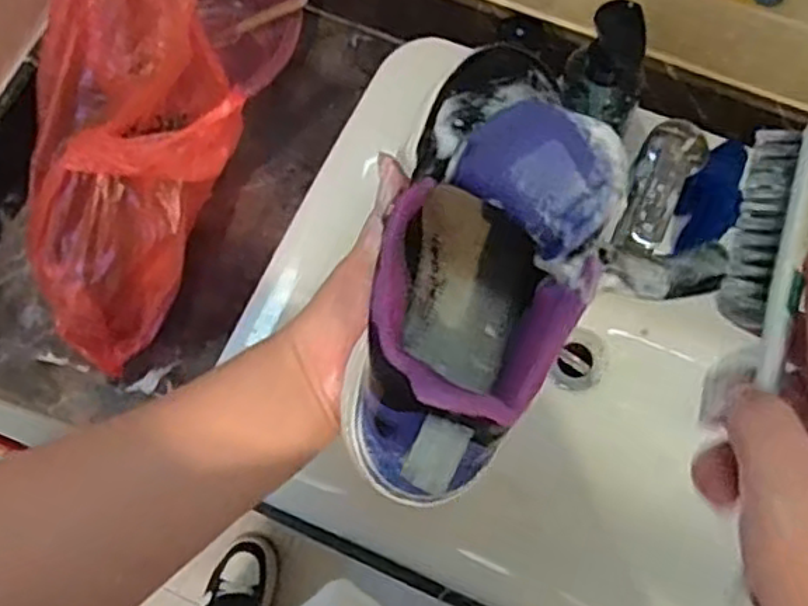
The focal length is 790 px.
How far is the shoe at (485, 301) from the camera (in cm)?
38.0
